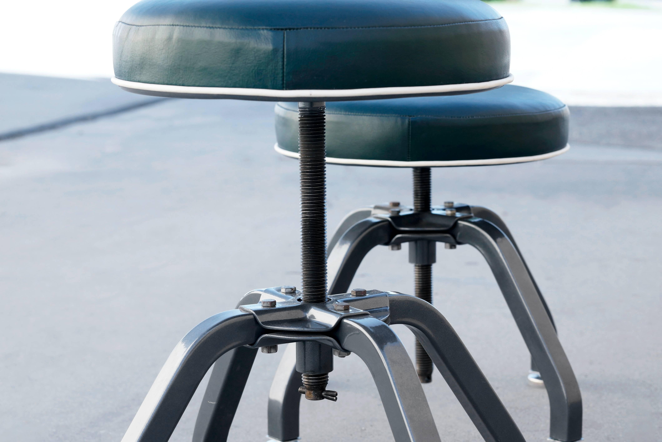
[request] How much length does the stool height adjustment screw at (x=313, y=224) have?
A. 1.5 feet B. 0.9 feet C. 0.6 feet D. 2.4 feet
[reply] B. 0.9 feet
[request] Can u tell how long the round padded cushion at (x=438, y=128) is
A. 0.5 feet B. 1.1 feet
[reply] B. 1.1 feet
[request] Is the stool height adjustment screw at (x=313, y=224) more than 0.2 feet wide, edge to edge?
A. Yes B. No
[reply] B. No
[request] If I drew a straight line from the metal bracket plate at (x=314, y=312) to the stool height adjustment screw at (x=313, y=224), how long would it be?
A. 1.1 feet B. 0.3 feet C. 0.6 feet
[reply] B. 0.3 feet
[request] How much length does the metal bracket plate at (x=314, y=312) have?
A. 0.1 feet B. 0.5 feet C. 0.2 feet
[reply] B. 0.5 feet
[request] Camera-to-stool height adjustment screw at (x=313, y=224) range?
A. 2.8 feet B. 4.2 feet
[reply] B. 4.2 feet
